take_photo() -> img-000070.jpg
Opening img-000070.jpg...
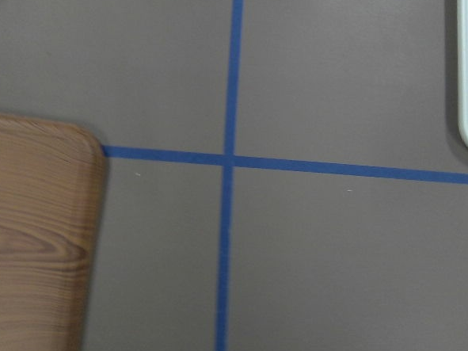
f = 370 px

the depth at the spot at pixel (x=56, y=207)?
around 31.4 cm

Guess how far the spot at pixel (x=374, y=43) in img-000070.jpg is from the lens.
around 35.4 cm

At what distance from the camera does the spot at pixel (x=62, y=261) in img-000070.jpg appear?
around 31.1 cm

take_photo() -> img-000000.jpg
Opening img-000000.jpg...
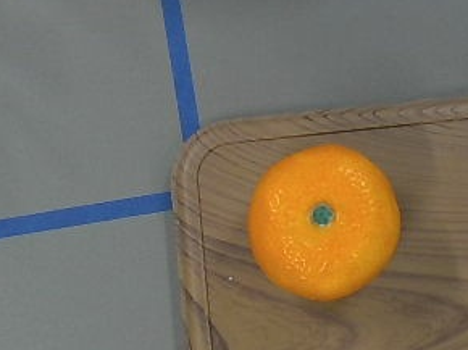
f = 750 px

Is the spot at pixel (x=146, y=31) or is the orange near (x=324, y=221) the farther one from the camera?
the spot at pixel (x=146, y=31)

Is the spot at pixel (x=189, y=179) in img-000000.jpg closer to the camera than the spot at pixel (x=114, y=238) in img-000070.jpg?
no

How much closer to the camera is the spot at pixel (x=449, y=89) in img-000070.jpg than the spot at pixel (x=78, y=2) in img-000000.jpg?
6.8 cm

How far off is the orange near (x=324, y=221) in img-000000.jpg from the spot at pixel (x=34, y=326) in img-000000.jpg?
around 16.5 cm

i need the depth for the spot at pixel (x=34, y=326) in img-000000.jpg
around 38.7 cm

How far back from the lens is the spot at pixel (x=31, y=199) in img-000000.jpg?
around 40.1 cm

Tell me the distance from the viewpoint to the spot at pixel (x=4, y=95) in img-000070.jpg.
around 32.8 cm

